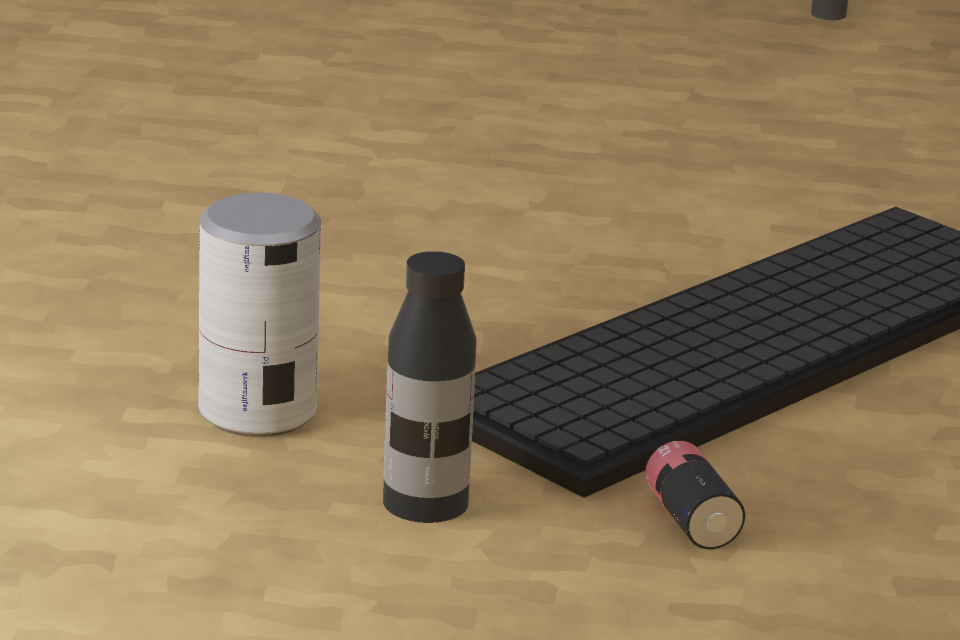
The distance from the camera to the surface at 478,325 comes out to 1.77 meters.
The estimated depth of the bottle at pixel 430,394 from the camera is 1.52 meters.
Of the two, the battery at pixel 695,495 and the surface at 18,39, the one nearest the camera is the battery at pixel 695,495.
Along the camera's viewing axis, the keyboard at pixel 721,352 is 1.71 meters out.
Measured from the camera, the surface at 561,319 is 1.78 meters away.
